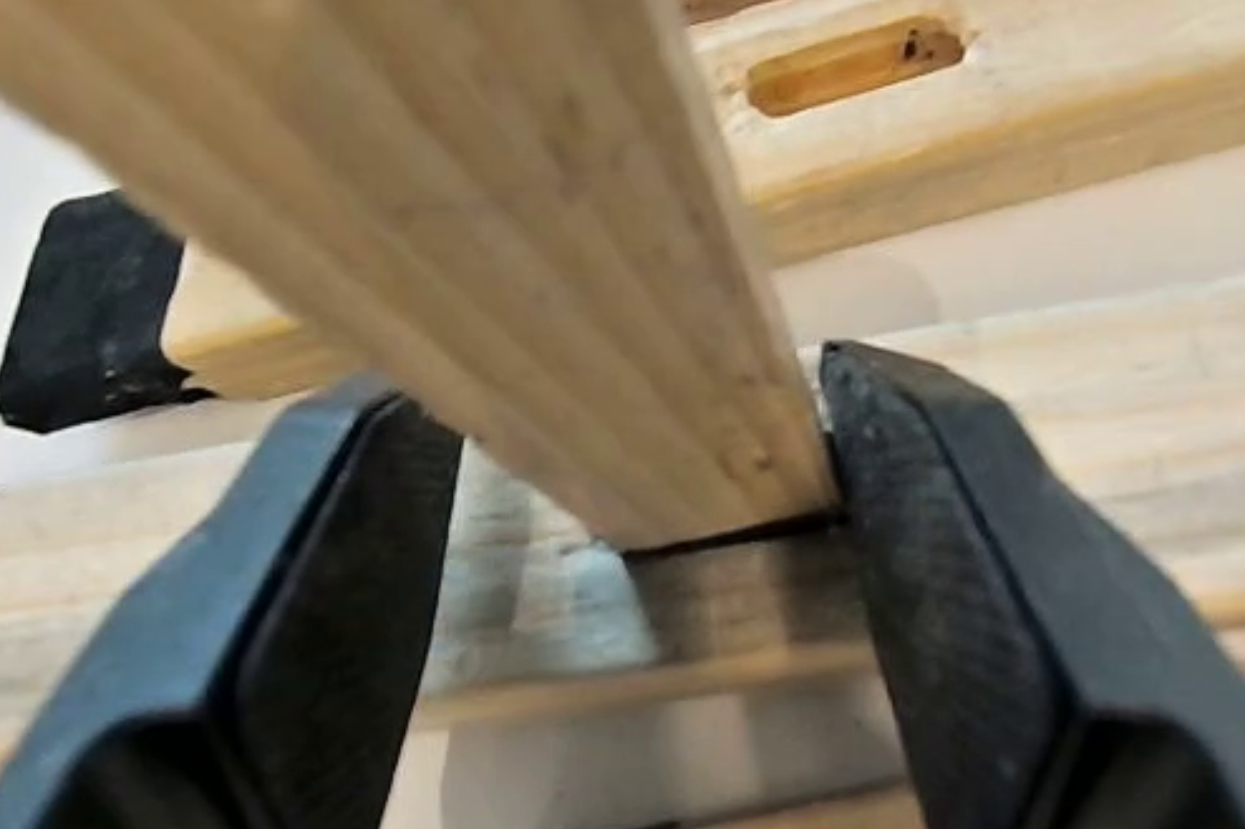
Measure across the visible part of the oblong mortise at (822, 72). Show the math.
Actual size ≈ 3.5 cm
Edges: (747, 94), (955, 35)
Apparent size = √((955 - 747)² + (94 - 35)²) = 216 px
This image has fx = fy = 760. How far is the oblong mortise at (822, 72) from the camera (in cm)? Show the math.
Distance from the camera = focal length × actual size / apparent size = 760 × 3.5 / 216 = 12.3 cm
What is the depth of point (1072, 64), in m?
0.115
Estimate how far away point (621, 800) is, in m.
0.098
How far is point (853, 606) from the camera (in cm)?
8.9
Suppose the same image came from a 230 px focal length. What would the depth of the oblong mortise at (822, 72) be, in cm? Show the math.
Distance from the camera = focal length × actual size / apparent size = 230 × 3.5 / 216 = 3.7 cm
